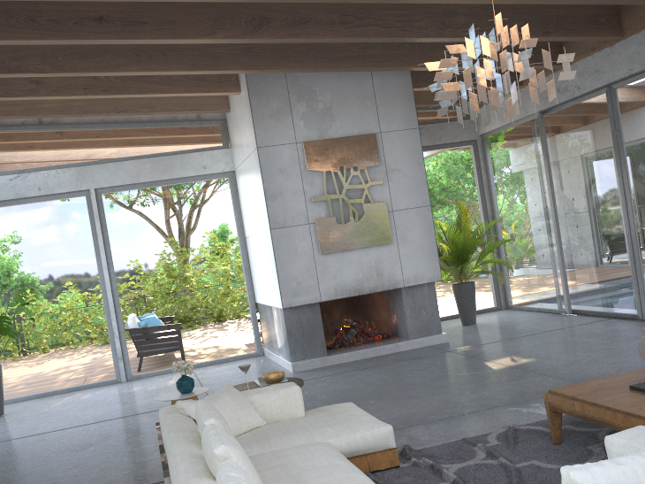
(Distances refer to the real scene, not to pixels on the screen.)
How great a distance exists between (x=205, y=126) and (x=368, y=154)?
9.47 feet

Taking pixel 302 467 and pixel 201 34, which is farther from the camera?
pixel 201 34

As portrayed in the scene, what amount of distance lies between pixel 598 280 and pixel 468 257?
1.80 m

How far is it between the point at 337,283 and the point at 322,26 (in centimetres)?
313

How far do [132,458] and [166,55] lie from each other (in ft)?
14.2

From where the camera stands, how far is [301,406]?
542cm

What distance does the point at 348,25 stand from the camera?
7.69 m

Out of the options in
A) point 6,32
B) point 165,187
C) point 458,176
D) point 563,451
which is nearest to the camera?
point 563,451

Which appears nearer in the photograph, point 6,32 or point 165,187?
point 6,32

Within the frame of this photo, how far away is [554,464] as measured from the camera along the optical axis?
438cm

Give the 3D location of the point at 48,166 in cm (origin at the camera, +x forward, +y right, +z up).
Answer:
(1070, -370, 101)

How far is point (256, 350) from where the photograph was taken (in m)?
11.3

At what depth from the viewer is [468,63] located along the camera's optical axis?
13.7 ft

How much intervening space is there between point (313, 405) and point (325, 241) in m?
2.68

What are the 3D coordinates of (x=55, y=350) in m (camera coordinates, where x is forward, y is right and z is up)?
(10.67, -3.62, -1.48)

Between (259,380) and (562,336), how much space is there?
4105mm

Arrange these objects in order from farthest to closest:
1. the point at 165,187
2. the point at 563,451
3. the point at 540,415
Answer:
the point at 165,187 → the point at 540,415 → the point at 563,451

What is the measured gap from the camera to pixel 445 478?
4422 millimetres

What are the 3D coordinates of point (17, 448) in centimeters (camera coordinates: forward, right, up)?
(738, -287, -194)

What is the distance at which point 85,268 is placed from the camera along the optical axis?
10798mm

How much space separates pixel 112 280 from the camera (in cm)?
1084

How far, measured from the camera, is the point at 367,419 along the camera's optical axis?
4947mm

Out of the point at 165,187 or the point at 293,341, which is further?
the point at 165,187
